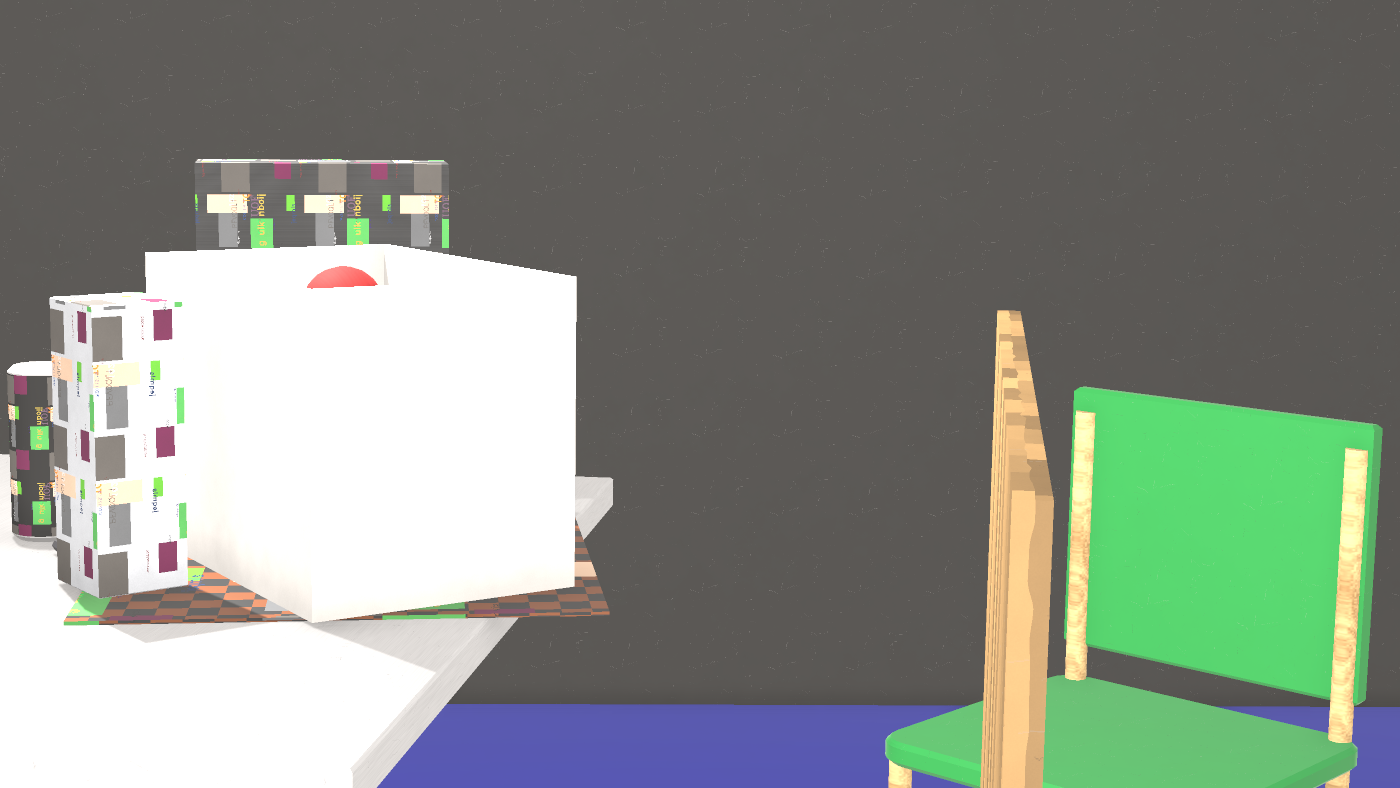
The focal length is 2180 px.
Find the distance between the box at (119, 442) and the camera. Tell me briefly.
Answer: Looks like 1.48 m.
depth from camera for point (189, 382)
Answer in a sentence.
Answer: It's 1.59 m away.
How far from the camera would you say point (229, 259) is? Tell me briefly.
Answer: About 1.68 m.
